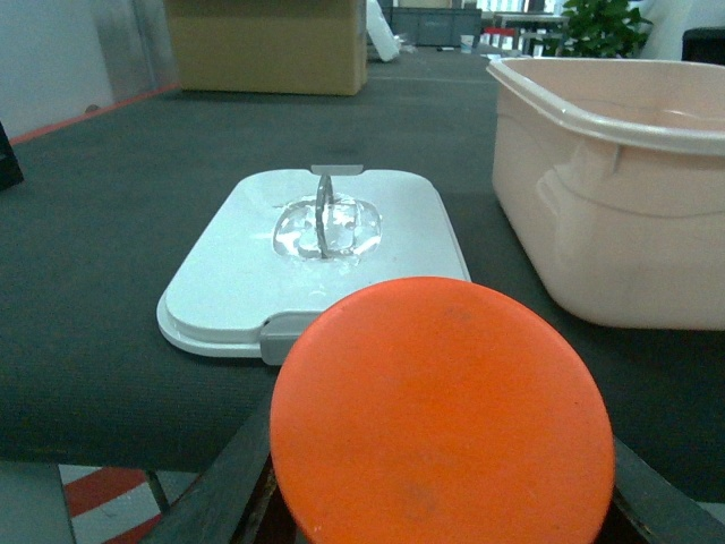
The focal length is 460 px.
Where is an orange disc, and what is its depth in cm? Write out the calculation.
Pixel: (442, 415)
Edge pixels: (271, 410), (606, 410)
Size in the image = 606 - 271 = 335 px
Actual size ~ 4.8 cm
Depth = focal length * actual size / size in the image = 460 * 4.8 / 335 = 6.6 cm
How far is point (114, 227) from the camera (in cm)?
47.0
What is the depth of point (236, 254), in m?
0.40
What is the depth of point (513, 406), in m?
0.06
